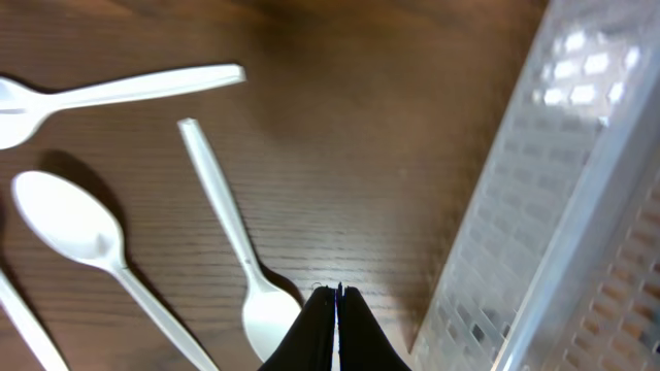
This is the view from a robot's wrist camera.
Compare point (27, 210) with point (617, 294): which one is closer to the camera? Return JSON.
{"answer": "point (27, 210)"}
Estimate the distance between the camera and point (460, 293). (Unit: inches) Return JSON.
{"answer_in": 7.9}
How far away from the viewer does point (422, 148) sit, in inches? Return JSON.
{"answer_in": 8.0}
What's the range from the camera to point (94, 23), in inches? Return JSON.
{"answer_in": 6.7}
Could you check if point (154, 132) is closer to the camera than 10 inches? Return JSON.
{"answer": true}
